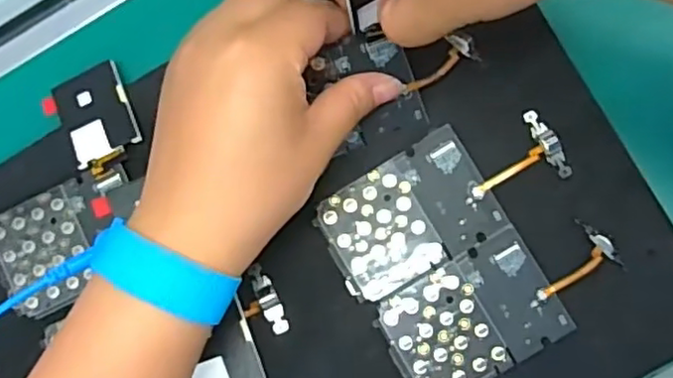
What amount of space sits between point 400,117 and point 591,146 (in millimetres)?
91

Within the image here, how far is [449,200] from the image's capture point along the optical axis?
303 mm

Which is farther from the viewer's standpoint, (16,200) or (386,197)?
(16,200)

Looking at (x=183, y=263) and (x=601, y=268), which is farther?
(x=601, y=268)

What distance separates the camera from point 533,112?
0.993 ft

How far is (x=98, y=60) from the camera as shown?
0.354 meters

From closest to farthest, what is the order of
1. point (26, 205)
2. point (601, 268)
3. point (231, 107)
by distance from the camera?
point (231, 107) < point (601, 268) < point (26, 205)

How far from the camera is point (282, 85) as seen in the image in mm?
249

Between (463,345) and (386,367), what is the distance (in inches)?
1.48

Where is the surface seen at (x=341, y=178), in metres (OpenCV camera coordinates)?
(0.003, -0.005, 0.315)

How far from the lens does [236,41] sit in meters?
0.248

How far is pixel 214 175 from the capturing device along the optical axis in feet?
0.815

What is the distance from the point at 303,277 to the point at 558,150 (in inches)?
5.33

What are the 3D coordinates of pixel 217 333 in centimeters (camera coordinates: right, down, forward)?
(-5.7, 7.0, 31.7)

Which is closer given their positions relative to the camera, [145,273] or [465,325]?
[145,273]

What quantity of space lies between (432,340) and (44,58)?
253 mm

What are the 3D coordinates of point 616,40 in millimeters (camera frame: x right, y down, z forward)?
(146, -78, 333)

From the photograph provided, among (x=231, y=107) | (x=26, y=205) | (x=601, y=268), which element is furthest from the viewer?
(x=26, y=205)

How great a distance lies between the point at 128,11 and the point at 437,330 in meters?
0.234

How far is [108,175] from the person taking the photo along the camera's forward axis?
0.340 m

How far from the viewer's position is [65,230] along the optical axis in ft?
1.114

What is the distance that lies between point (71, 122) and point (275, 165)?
0.143 metres

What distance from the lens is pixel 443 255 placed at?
30.2cm
